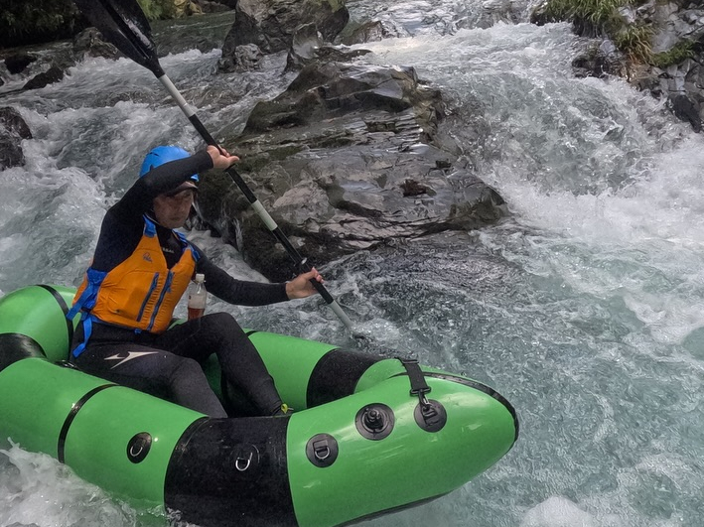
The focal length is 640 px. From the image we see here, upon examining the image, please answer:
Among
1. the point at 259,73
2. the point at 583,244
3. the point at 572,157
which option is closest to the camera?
the point at 583,244

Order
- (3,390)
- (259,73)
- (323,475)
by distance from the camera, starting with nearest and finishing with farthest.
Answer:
(323,475)
(3,390)
(259,73)

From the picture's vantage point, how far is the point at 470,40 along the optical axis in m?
9.29

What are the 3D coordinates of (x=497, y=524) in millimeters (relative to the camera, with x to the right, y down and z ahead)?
(532, 951, 2552)

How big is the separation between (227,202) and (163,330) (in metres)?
2.12

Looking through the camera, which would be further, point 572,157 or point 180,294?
point 572,157

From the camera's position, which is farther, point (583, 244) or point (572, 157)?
point (572, 157)

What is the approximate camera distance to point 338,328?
392 cm

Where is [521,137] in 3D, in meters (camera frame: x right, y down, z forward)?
(1.65, -1.26, 6.23)

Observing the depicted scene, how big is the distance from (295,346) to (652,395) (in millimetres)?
1700

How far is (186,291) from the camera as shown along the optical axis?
319 centimetres

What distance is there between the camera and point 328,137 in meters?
5.49

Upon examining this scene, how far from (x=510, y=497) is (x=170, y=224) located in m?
1.80

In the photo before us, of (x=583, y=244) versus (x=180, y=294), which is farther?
(x=583, y=244)

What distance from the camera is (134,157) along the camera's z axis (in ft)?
21.1

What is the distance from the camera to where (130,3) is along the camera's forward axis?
14.0 feet

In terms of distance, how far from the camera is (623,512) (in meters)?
2.58

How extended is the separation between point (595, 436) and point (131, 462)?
194 centimetres

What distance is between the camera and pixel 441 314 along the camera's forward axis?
3919mm

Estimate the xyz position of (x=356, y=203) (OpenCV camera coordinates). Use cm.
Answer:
(2, -47, 481)

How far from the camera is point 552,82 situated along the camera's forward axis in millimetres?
6800

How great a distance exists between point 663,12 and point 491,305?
15.1ft

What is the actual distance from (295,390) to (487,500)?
0.86m
